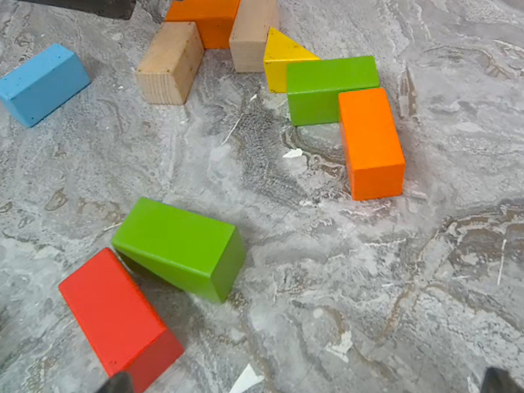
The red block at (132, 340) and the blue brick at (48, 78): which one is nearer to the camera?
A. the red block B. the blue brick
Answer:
A
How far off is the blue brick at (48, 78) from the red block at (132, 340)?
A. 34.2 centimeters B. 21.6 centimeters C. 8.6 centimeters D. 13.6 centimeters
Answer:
B
